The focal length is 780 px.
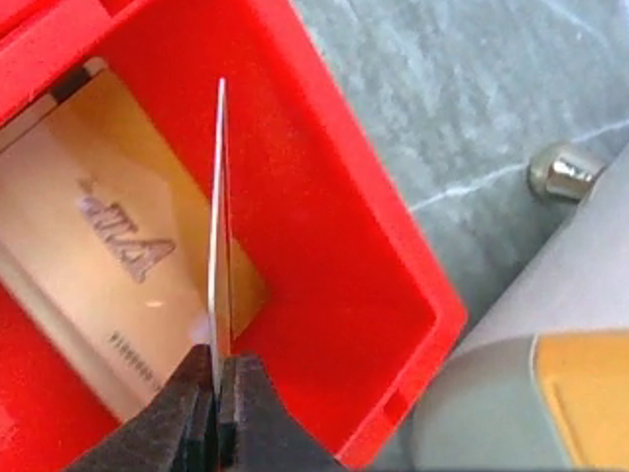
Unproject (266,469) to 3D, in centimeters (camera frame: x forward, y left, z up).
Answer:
(8.6, 0.6, -2.6)

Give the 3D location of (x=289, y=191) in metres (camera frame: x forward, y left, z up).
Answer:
(0.196, 0.007, 0.011)

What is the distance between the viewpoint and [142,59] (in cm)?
19.6

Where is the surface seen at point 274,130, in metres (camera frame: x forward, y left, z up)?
(0.183, 0.010, 0.025)

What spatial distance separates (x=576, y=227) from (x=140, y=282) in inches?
5.53

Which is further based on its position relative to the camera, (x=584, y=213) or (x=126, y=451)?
(x=584, y=213)

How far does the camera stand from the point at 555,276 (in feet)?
0.74

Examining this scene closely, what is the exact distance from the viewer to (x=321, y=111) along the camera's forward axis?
0.17 metres

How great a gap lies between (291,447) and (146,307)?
13.0 cm

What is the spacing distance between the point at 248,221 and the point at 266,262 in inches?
0.61

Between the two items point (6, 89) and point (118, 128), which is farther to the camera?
point (118, 128)

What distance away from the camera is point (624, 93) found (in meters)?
0.39

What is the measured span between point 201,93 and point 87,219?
0.154 feet

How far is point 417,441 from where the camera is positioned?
0.25 meters

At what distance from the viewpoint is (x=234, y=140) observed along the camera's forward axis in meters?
0.20

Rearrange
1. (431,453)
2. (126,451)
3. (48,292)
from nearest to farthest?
1. (126,451)
2. (48,292)
3. (431,453)

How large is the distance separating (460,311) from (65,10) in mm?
120

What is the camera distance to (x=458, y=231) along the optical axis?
0.32 metres

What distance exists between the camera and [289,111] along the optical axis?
6.86 inches

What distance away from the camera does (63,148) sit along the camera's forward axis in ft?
0.65

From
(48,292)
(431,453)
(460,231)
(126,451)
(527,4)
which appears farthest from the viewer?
(527,4)

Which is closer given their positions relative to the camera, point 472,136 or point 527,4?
point 472,136
